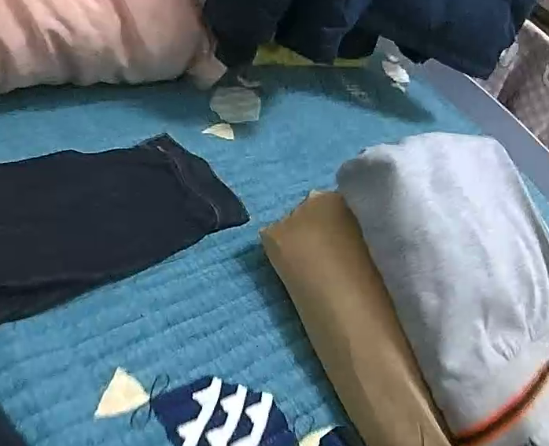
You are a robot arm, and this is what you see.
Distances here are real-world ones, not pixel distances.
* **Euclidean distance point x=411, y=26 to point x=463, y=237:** 16.3 in
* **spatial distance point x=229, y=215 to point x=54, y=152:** 6.8 in
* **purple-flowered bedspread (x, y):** Not in the image
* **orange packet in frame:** No
